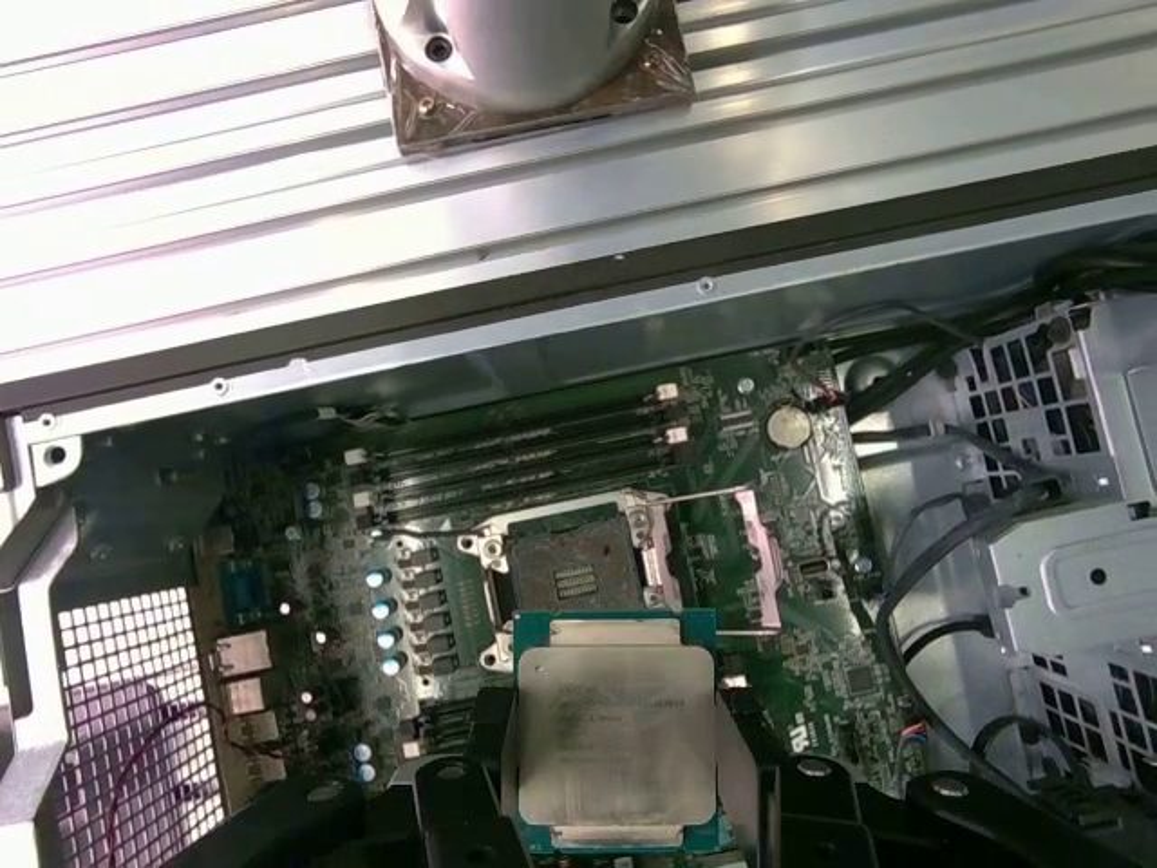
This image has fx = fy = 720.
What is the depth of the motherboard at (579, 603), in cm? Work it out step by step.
Physical size ≈ 30.1 cm
Edges: (216, 653), (875, 564)
Size in pixels = sqrt((875 - 216)^2 + (653 - 564)^2) = 665 px
Distance from the camera = focal length * physical size / size in pixels = 720 * 30.1 / 665 = 32.6 cm
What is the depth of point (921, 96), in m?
0.38
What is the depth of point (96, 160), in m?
0.38
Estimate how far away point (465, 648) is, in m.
0.34
